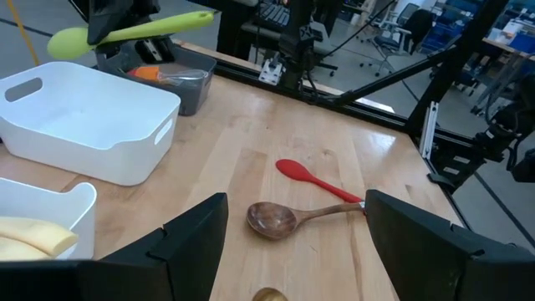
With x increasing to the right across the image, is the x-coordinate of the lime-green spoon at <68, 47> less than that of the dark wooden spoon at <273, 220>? yes
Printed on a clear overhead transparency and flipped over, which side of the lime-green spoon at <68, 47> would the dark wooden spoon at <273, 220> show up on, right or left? left
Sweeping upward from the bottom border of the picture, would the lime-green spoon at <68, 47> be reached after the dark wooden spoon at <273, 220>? yes
